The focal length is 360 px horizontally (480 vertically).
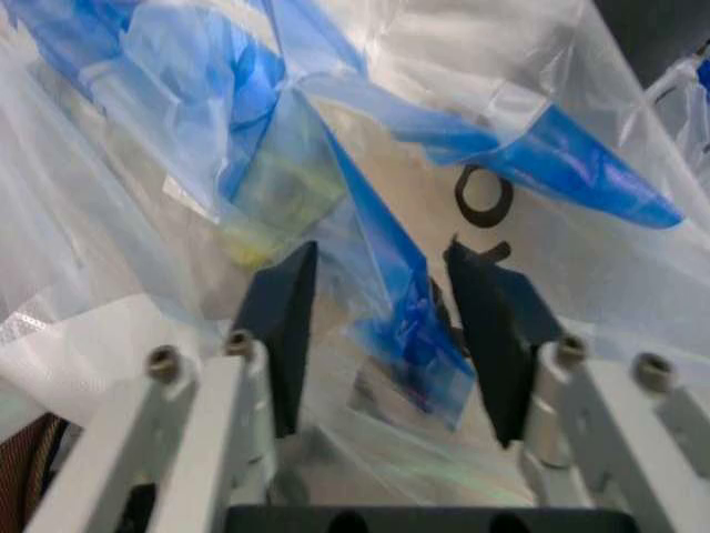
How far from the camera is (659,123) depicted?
0.50 metres

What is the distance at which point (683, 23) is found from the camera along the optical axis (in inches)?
19.43

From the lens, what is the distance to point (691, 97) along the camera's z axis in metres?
0.50

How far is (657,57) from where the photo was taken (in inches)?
20.40
